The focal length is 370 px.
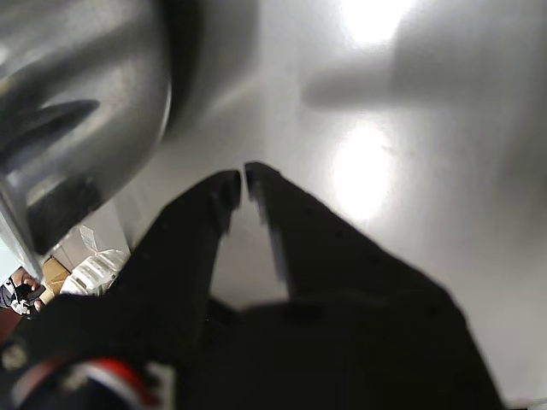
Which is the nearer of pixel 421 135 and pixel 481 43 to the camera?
pixel 481 43

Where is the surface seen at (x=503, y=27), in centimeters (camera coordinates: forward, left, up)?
(7.7, -7.1, 5.3)

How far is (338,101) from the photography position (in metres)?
0.128

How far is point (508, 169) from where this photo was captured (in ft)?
0.337

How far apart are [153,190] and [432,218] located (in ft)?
0.578

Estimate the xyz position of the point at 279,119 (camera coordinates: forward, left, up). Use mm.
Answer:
(148, -6, 36)

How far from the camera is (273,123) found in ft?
0.496

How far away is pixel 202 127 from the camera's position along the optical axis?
17.6 cm

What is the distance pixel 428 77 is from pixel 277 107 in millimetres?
64

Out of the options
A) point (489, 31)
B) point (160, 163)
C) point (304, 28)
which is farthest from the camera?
point (160, 163)

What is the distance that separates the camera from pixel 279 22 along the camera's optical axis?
0.391 ft

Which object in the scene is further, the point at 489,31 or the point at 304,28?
the point at 304,28

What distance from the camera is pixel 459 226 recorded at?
129mm

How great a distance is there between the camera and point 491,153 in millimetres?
104

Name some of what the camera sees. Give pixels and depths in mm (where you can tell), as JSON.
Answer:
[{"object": "counter", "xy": [362, 171], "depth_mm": 141}, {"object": "pan", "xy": [76, 94]}]

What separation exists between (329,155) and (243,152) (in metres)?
0.045

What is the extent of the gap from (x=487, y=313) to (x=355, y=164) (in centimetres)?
9.9

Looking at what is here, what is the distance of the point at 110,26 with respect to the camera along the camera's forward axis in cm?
10.6
